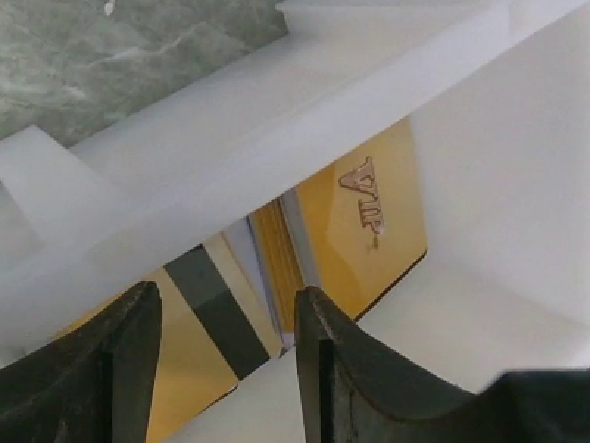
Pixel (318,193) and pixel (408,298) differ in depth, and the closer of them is pixel (318,193).
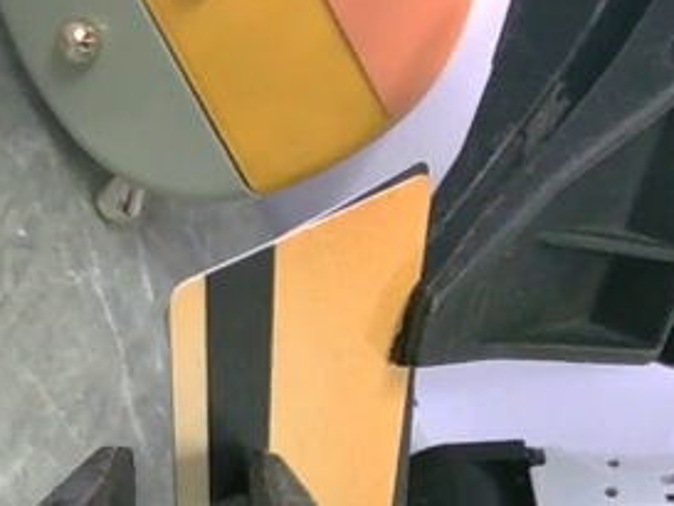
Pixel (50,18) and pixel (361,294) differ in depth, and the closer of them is pixel (361,294).
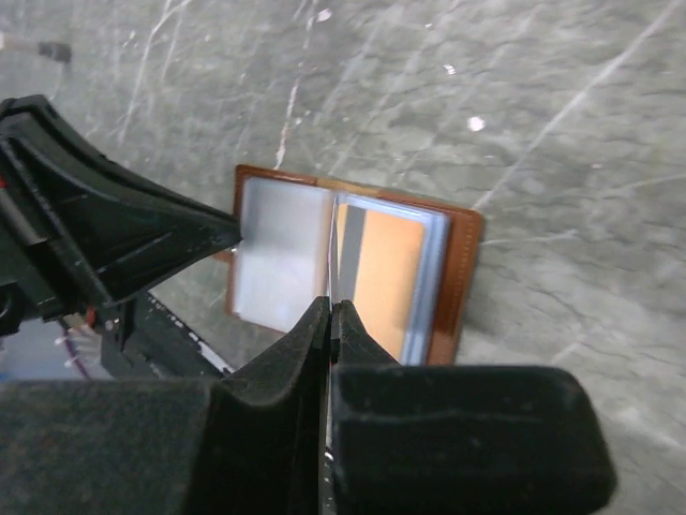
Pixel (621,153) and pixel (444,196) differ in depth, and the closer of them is pixel (621,153).
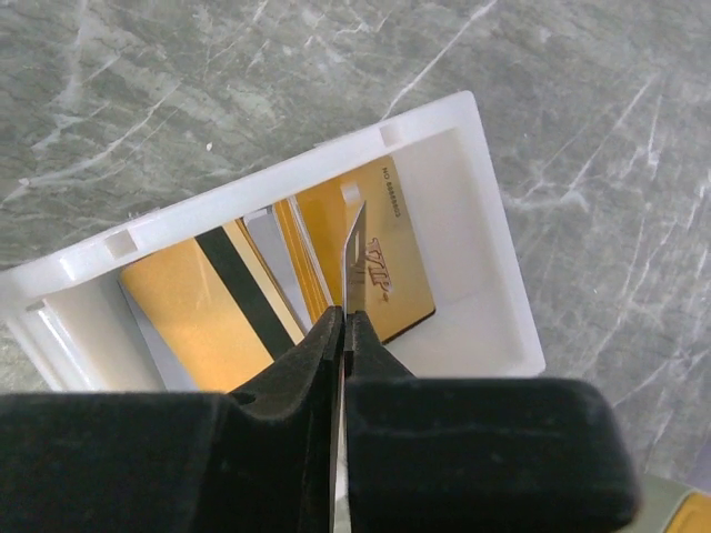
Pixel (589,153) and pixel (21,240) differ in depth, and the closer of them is pixel (21,240).
